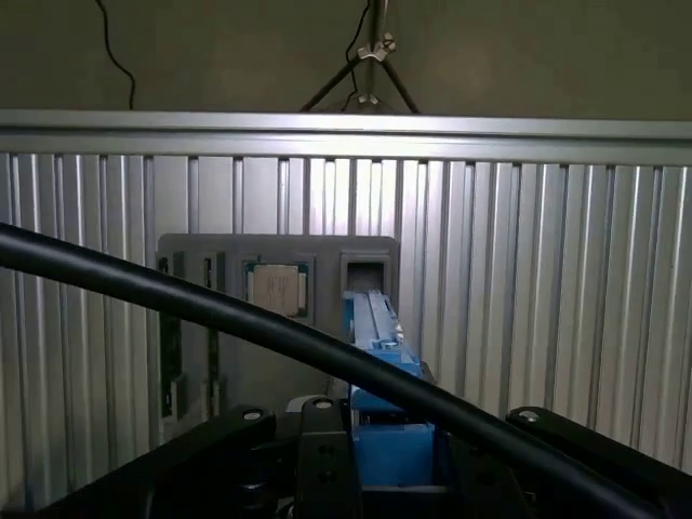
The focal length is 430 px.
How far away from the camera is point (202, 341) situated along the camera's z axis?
36.7 cm

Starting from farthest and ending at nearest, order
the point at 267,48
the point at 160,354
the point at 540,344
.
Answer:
the point at 267,48
the point at 540,344
the point at 160,354

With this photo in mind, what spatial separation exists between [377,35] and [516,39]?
673 millimetres

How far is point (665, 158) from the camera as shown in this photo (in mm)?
364

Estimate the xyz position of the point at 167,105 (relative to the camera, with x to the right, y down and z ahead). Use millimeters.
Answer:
(-502, -446, 1187)

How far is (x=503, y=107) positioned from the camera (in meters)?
1.206

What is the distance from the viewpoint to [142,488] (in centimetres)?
7.6

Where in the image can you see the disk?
(373,325)

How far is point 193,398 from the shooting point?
373mm

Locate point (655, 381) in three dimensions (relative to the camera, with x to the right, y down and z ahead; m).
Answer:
(0.277, 0.105, 0.376)

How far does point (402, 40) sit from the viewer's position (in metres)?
1.194

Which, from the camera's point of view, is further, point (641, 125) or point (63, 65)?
point (63, 65)

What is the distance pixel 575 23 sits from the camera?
1.199 meters

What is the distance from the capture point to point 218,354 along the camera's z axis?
0.374m

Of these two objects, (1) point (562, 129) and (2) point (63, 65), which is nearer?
(1) point (562, 129)

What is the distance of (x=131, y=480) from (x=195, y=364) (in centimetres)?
31.6

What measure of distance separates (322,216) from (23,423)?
1.111 feet

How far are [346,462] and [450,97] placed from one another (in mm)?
1269
